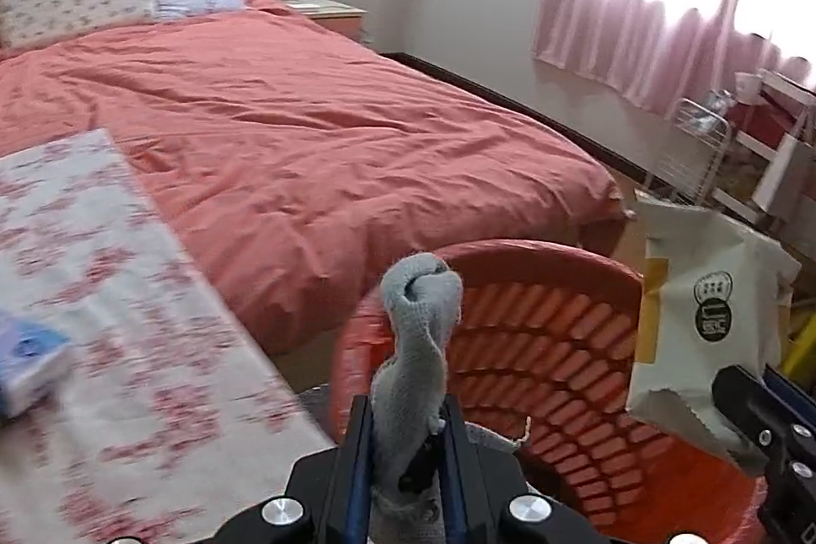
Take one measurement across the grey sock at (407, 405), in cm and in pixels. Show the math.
Real size ≈ 1.5 cm
Endpoints: (370, 403), (441, 408)
Apparent size = √((441 - 370)² + (408 - 403)²) = 71 px
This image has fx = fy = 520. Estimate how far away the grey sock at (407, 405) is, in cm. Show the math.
Distance = focal length × real size / apparent size = 520 × 1.5 / 71 = 11.0 cm
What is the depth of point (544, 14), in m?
2.332
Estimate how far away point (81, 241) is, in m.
0.297
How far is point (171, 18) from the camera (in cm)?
176.6
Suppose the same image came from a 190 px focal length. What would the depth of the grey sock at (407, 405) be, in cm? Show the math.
Distance = focal length × real size / apparent size = 190 × 1.5 / 71 = 4.0 cm
